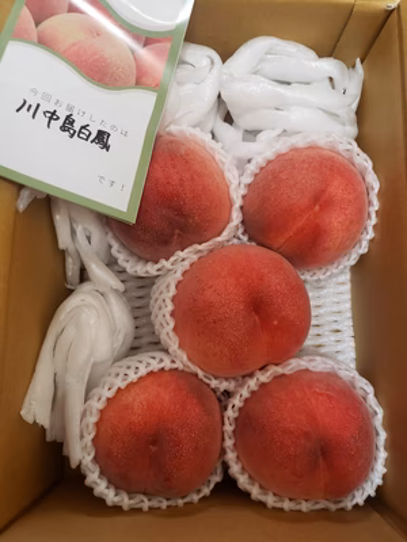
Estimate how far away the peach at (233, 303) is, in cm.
26.6
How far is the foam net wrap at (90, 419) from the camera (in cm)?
27.6
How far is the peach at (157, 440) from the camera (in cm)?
27.1
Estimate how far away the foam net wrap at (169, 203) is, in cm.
29.5
